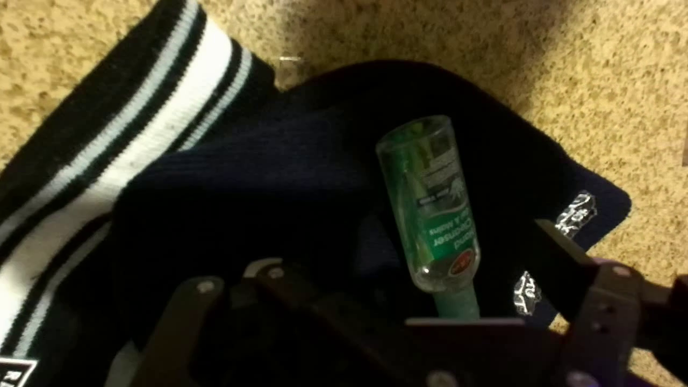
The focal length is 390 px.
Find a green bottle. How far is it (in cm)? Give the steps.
Pixel: (416, 149)
Opposite edges: (398, 229), (471, 213)
Span in pixels = sqrt((471 - 398)^2 + (229 - 213)^2) = 75 px
Actual span ≈ 3.6 cm
Distance = focal length * actual span / span in pixels = 390 * 3.6 / 75 = 18.7 cm
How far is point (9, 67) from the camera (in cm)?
16.6
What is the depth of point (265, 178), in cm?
16.3
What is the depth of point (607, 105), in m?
0.248
